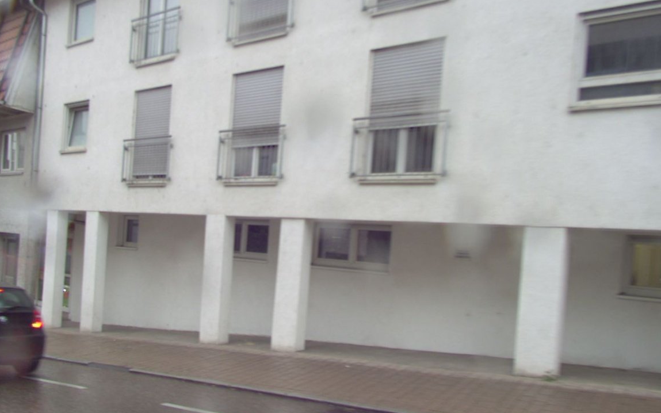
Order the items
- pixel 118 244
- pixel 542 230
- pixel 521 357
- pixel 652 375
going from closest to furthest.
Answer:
pixel 521 357
pixel 652 375
pixel 542 230
pixel 118 244

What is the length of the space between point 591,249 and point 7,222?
15.3 m

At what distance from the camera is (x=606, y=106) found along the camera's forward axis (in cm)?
804

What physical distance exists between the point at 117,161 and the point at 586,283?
10.2m

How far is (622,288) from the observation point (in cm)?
921

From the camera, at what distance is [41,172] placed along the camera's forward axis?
50.3 ft

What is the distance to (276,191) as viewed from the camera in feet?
35.5

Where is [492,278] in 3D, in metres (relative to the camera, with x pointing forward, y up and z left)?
(10.17, -1.20, -2.73)

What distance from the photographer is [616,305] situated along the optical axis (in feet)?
30.1

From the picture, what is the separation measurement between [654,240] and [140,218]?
11.6m

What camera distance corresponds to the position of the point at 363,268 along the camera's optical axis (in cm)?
1173

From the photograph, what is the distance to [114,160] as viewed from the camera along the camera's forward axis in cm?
1357

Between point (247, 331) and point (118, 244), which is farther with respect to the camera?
point (118, 244)

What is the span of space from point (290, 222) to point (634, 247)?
630 centimetres

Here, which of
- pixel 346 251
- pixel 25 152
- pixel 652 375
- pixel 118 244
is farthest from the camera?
pixel 25 152

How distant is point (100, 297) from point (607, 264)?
36.2 feet

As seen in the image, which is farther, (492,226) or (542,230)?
(542,230)

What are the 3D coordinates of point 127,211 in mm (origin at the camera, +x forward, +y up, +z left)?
(13168, -101, 4812)

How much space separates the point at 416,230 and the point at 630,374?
4.00 metres

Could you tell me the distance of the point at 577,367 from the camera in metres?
9.24

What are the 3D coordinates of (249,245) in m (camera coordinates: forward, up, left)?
(13.63, -0.91, 1.96)

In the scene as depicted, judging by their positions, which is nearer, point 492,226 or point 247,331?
point 492,226

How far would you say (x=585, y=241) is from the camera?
937cm
